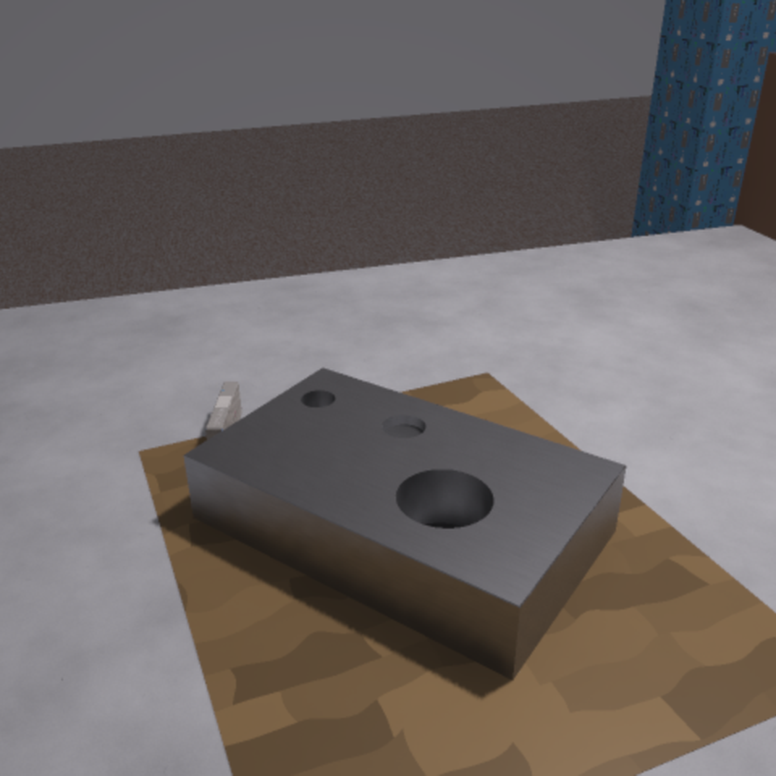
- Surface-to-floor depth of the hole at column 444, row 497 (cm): 4
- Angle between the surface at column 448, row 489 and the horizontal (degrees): 90
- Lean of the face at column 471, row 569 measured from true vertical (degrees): 90
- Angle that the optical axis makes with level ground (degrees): 29
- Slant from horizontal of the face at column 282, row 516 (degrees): 90
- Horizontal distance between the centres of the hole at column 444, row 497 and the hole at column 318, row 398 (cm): 12
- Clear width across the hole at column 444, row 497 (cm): 5
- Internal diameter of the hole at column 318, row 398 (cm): 2
